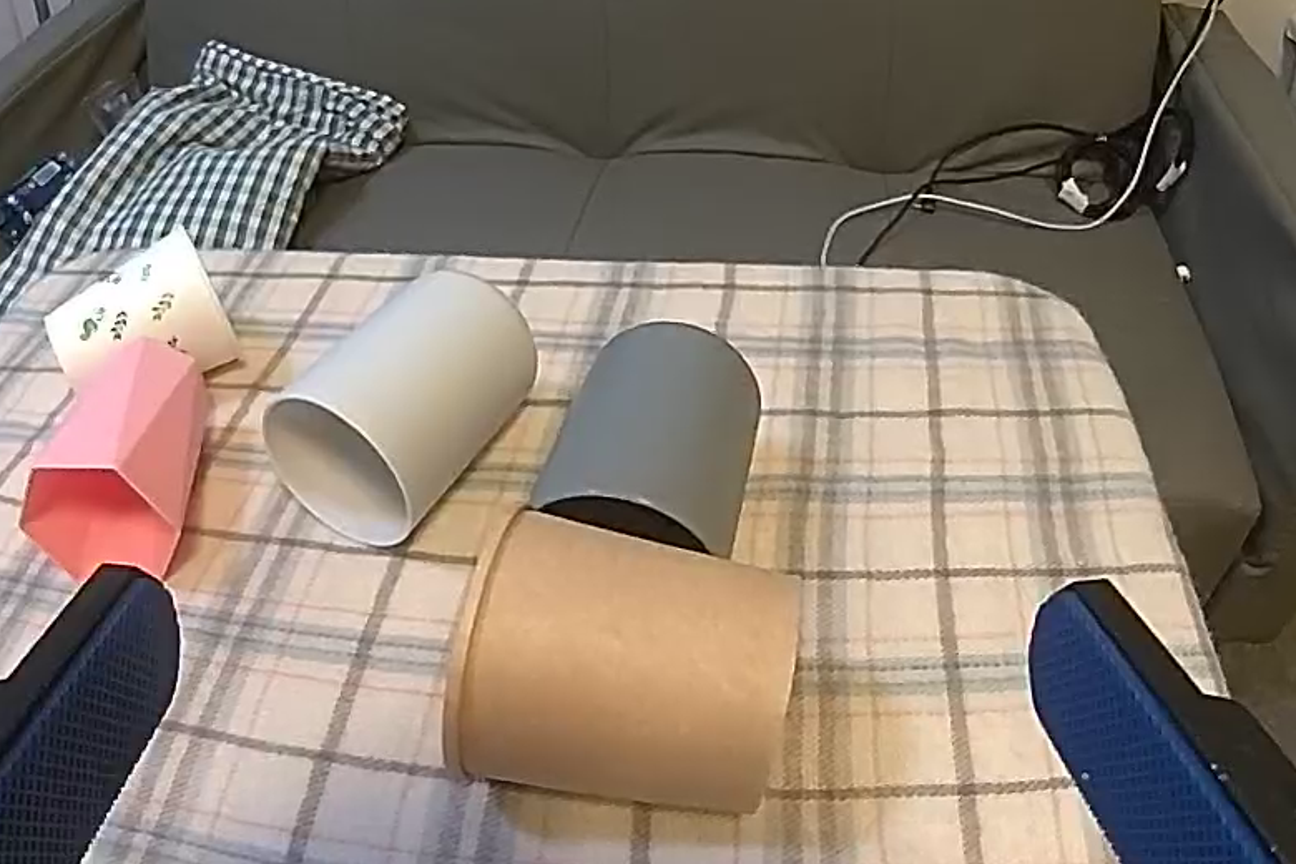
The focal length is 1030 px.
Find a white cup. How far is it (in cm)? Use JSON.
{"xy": [392, 414], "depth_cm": 35.1}
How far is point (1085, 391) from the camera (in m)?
0.433
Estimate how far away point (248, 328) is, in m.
0.499
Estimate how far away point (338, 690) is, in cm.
32.1
